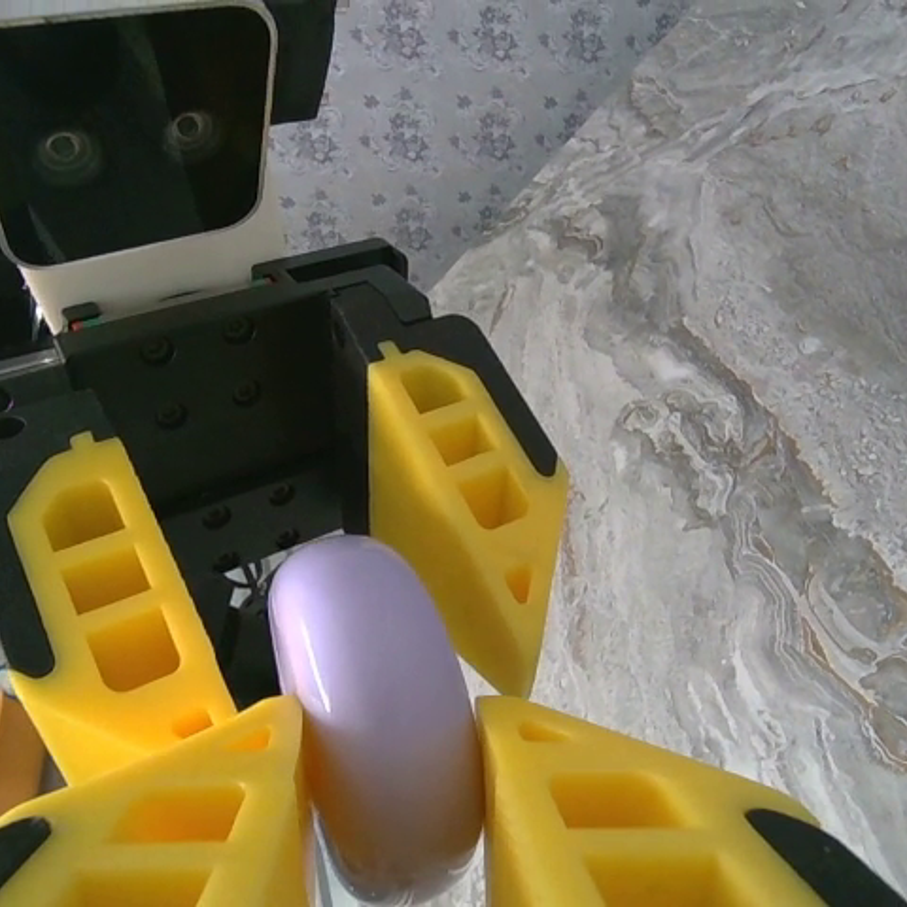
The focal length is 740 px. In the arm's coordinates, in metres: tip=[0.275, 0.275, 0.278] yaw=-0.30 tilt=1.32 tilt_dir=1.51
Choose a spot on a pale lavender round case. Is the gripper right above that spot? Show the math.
Pale lavender round case: at (367, 656)
Where the gripper would land: (396, 733)
Error right in the picture ≈ 0.008 m (as if seen from straight overhead; perspective puts the point's pixel left of the landing spot)
Error up in the picture ≈ 0.002 m
Picture right, in the arm's axes = (cos(yaw), sin(yaw)) = (cos(-0.30), sin(-0.30)) = (0.955, -0.296)
Picture up, in the arm's axes = (-sin(yaw), cos(yaw)) = (0.296, 0.955)
Move = error right × picture right + error up × picture up = 0.008 × (0.955, -0.296) + 0.002 × (0.296, 0.955) = (0.008, 0.000) m
New position = tip + move = (0.275, 0.275) + (0.008, 0.000) = (0.283, 0.275) m
Length of the move = √(0.008² + 0.000²) = 0.008 m
Lined up (within 0.02 m)? 0.008 < 0.02, so yes
